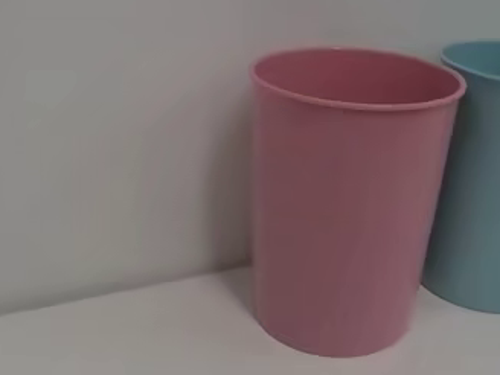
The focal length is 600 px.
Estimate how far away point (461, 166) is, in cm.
52.0
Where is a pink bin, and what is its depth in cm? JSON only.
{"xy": [348, 174], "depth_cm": 42.2}
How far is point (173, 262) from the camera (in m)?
0.593
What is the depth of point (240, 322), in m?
0.543
